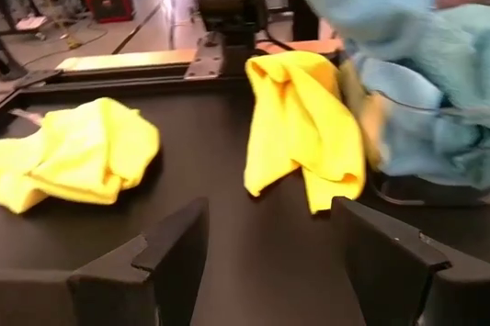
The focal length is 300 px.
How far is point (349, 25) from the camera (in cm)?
24.0
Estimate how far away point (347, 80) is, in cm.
34.6
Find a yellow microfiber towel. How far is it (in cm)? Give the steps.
Pixel: (303, 129)
Endpoints: (250, 132), (359, 132)
Size in the image = 359 - 250 = 109 px
True size ≈ 11.2 cm
Depth = focal length · true size / size in the image = 300 · 11.2 / 109 = 30.8 cm
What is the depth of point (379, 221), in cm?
8.2
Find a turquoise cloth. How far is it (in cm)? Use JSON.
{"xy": [465, 45], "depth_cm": 20.8}
